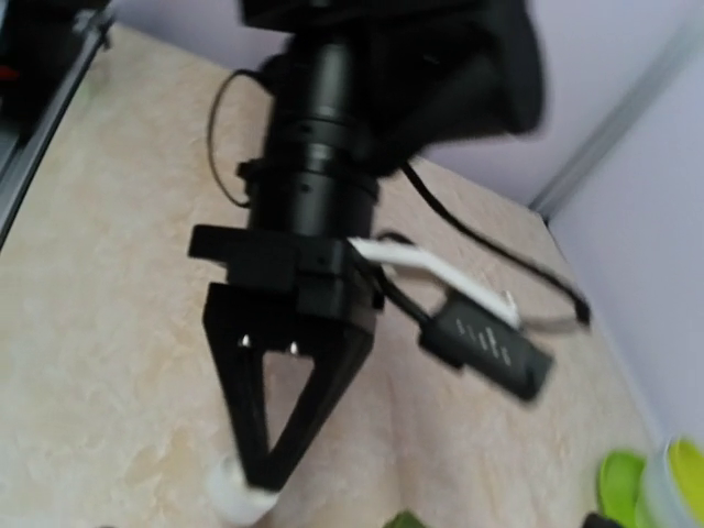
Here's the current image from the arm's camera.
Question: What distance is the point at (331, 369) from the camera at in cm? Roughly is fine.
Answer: The photo places the point at (331, 369) at a depth of 22 cm.

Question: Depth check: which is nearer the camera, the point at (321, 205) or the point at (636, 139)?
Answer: In this photo, of the point at (321, 205) and the point at (636, 139), the one closer to the camera is the point at (321, 205).

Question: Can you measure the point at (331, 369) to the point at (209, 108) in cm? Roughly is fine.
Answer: distance from the point at (331, 369) to the point at (209, 108) is roughly 44 cm

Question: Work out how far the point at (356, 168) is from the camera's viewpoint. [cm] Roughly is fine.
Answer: The scene depth at the point at (356, 168) is 24 cm.

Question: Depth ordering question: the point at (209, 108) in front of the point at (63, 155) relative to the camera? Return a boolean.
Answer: False

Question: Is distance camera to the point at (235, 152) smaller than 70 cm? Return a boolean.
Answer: True

